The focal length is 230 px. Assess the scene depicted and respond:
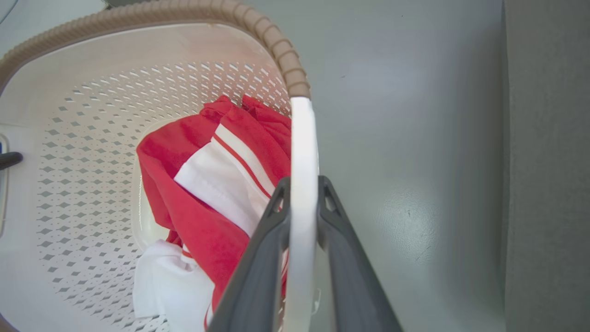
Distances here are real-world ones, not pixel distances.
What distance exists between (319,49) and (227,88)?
290mm

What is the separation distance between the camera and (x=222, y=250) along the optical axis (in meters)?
0.154

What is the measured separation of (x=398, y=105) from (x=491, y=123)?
0.143 m

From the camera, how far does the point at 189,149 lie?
0.199 m

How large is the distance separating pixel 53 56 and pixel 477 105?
515 mm

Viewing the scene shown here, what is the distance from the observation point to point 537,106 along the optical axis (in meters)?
0.199

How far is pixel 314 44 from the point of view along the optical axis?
0.428 metres

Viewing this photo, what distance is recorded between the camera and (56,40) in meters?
0.150

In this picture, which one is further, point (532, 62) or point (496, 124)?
point (496, 124)

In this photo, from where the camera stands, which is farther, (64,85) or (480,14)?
(480,14)

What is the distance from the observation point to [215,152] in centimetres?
17.8

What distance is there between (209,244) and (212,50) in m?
0.136

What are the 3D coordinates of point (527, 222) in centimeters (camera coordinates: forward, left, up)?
(19.5, -21.0, -5.2)

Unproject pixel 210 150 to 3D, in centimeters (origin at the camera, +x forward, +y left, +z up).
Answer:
(17.8, 6.7, 1.2)

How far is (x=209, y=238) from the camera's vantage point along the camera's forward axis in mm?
157

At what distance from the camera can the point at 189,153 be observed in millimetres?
198

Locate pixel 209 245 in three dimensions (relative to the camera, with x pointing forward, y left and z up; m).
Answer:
(0.155, 0.059, -0.055)

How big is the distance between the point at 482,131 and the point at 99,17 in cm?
47.0

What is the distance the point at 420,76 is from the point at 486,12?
6.72 inches

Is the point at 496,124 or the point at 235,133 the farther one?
the point at 496,124

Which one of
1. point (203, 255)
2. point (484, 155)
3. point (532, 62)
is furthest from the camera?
point (484, 155)

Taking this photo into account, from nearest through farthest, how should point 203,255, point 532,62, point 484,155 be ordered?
1. point 203,255
2. point 532,62
3. point 484,155

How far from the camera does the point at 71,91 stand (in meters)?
0.186
